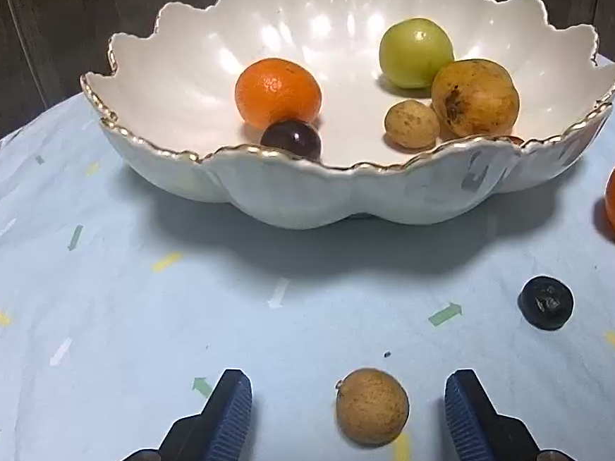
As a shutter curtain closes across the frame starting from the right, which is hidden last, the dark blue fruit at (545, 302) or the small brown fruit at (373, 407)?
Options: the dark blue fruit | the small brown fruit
the small brown fruit
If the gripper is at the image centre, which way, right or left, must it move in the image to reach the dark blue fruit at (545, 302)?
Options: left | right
right
